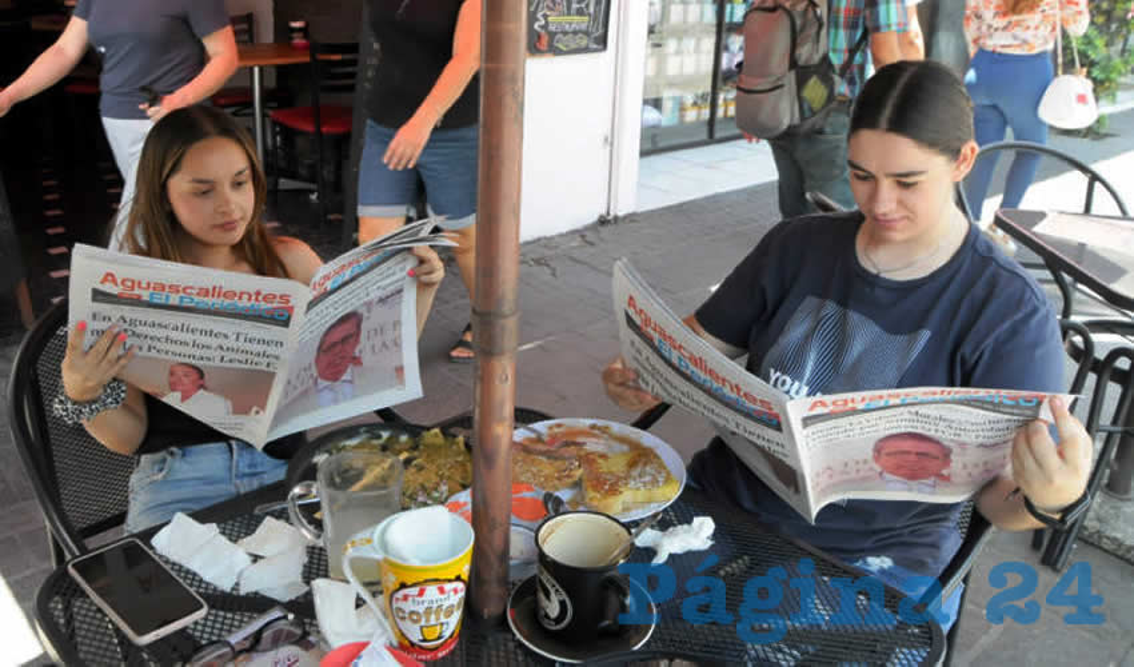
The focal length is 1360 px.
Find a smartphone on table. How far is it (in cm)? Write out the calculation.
Pixel: (136, 590)
Edge pixels: (79, 556), (192, 622)
Apparent size = √((192 - 79)² + (622 - 556)²) = 131 px
Real size ≈ 12.4 cm
Depth = focal length · real size / apparent size = 1360 · 12.4 / 131 = 128.7 cm
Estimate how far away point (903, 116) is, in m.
1.617
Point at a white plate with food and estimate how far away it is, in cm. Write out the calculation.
Pixel: (599, 466)
Edge pixels: (512, 447), (685, 484)
Apparent size = √((685 - 512)² + (484 - 447)²) = 177 px
Real size ≈ 19.9 cm
Depth = focal length · real size / apparent size = 1360 · 19.9 / 177 = 152.9 cm
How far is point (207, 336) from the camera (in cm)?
147.5
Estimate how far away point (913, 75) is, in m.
1.628
